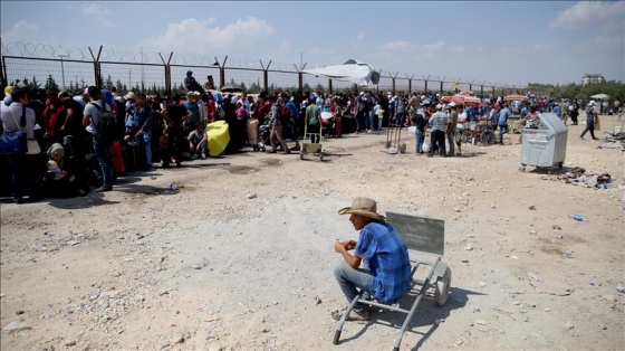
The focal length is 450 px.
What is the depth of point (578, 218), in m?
7.482
